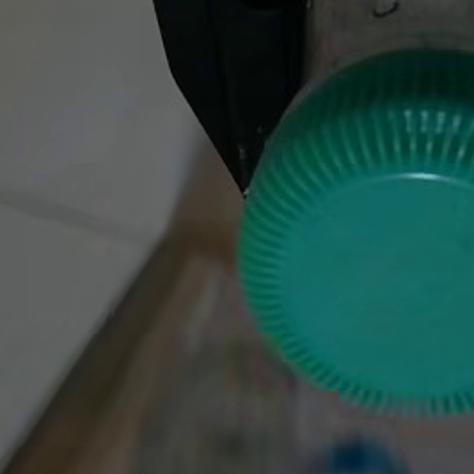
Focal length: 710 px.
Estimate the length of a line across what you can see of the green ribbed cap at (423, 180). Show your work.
True size ≈ 3.6 cm
Endpoints: (423, 50), (423, 410)
Apparent size = 410 - 50 = 360 px
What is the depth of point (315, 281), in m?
0.07
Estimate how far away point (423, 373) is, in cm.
7.4
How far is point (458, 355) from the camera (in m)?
0.07
